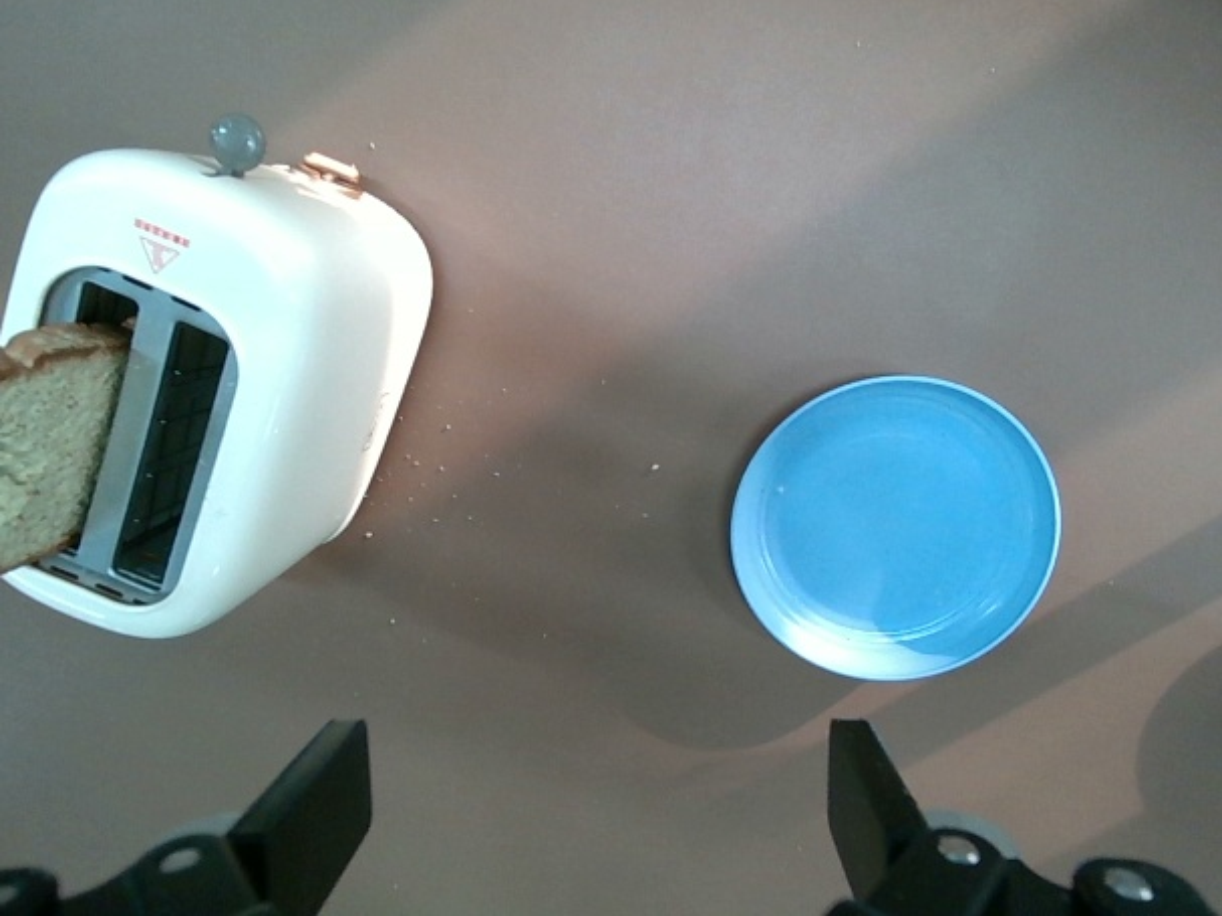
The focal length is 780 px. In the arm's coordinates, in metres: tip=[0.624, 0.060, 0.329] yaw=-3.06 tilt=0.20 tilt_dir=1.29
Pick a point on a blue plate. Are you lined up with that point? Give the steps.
Blue plate: at (896, 524)
Spot straight below the gripper: (672, 394)
Gap right in the picture: about 0.142 m
Gap up in the picture: about -0.085 m
Picture right, in the arm's axes = (cos(yaw), sin(yaw)) = (cos(-3.06), sin(-3.06)) = (-0.997, -0.082)
Picture up, in the arm's axes = (-sin(yaw), cos(yaw)) = (0.082, -0.997)
Move = gap right * picture right + gap up * picture up = 0.142 * (-0.997, -0.082) + (-0.085) * (0.082, -0.997) = (-0.149, 0.073) m
Goal = tip + move = (0.624, 0.060) + (-0.149, 0.073) = (0.475, 0.133) m
Length of the move = sqrt((-0.149)^2 + 0.073^2) = 0.166 m
Lined up (within 0.02 m)? 0.166 >= 0.02, so no
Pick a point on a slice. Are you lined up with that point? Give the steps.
Slice: at (61, 371)
Spot straight below the gripper: (672, 394)
Gap right in the picture: about -0.240 m
Gap up in the picture: about 0.052 m
Picture right, in the arm's axes = (cos(yaw), sin(yaw)) = (cos(-3.06), sin(-3.06)) = (-0.997, -0.082)
Picture up, in the arm's axes = (-sin(yaw), cos(yaw)) = (0.082, -0.997)
Move = gap right * picture right + gap up * picture up = -0.240 * (-0.997, -0.082) + 0.052 * (0.082, -0.997) = (0.244, -0.032) m
Goal = tip + move = (0.624, 0.060) + (0.244, -0.032) = (0.868, 0.028) m
Length of the move = sqrt(0.244^2 + (-0.032)^2) = 0.246 m
Lined up (within 0.02 m)? 0.246 >= 0.02, so no
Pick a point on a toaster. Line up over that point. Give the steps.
Toaster: at (270, 286)
Spot straight below the gripper: (672, 394)
Gap right in the picture: about -0.159 m
Gap up in the picture: about 0.082 m
Picture right, in the arm's axes = (cos(yaw), sin(yaw)) = (cos(-3.06), sin(-3.06)) = (-0.997, -0.082)
Picture up, in the arm's axes = (-sin(yaw), cos(yaw)) = (0.082, -0.997)
Move = gap right * picture right + gap up * picture up = -0.159 * (-0.997, -0.082) + 0.082 * (0.082, -0.997) = (0.165, -0.069) m
Goal = tip + move = (0.624, 0.060) + (0.165, -0.069) = (0.789, -0.009) m
Length of the move = sqrt(0.165^2 + (-0.069)^2) = 0.179 m
Lined up already (within 0.02 m)? 0.179 >= 0.02, so no
